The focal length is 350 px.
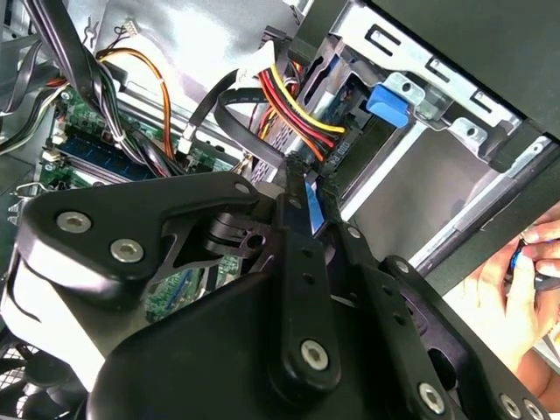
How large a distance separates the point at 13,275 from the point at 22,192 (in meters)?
0.28

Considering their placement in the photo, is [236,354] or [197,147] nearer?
[236,354]

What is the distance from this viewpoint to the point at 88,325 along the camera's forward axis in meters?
0.06

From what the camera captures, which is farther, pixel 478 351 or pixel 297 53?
pixel 297 53

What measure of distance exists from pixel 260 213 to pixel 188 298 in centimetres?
23.6

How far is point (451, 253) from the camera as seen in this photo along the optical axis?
6.36 inches

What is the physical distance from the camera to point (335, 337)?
0.227 feet

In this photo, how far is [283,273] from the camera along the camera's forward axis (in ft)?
0.27

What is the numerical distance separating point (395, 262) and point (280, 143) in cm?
9.6

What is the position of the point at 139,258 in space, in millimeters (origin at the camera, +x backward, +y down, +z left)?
(-69, 10, 28)

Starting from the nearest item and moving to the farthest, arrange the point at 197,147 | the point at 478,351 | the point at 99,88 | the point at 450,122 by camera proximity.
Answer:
the point at 478,351 → the point at 450,122 → the point at 99,88 → the point at 197,147

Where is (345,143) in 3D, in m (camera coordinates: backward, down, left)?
(-0.140, -0.026, -0.027)

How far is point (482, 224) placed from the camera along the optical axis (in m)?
0.15

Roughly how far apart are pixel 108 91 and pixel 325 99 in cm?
13.7

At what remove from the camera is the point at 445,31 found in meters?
0.11

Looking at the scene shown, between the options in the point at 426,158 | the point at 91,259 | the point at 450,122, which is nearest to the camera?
the point at 91,259

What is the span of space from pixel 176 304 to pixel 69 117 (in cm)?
20.1

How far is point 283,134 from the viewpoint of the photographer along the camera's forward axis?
0.19 metres

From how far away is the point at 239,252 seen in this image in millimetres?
112

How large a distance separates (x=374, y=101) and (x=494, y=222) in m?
0.08

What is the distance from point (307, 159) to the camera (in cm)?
15.7

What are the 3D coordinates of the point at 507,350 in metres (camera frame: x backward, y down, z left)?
(-0.406, 0.168, -0.271)
